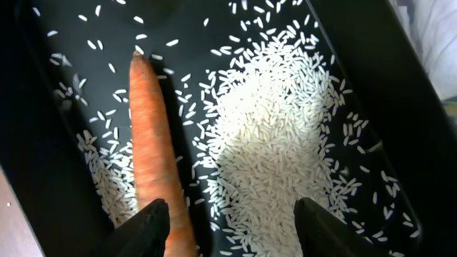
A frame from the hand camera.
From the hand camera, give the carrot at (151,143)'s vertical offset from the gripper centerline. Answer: Moving 0.6 in up aligns it.
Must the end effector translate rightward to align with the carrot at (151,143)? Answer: No.
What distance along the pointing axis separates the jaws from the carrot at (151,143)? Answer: About 1.2 in, forward only.
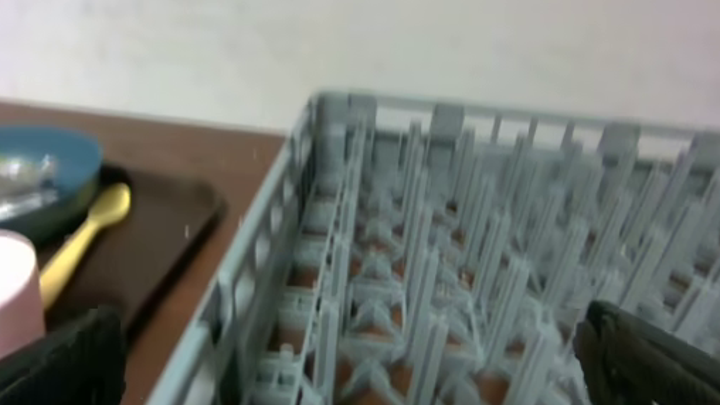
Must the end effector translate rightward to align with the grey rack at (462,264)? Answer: Yes.
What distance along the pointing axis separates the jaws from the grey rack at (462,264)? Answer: About 10.0 in, forward only.
